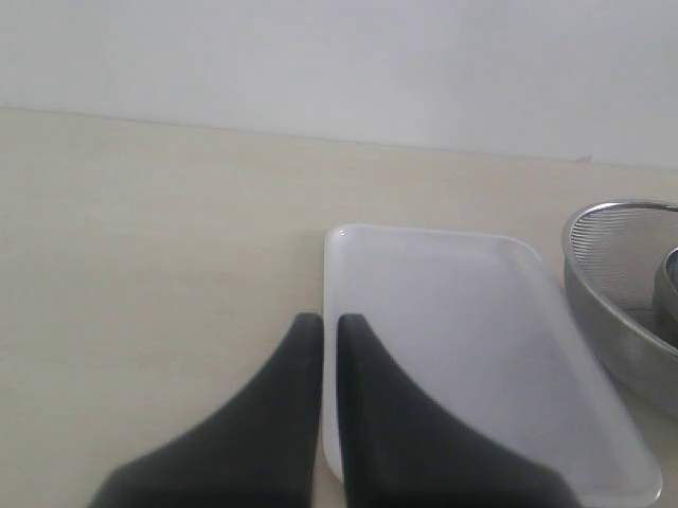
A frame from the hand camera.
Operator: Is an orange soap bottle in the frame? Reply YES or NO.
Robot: NO
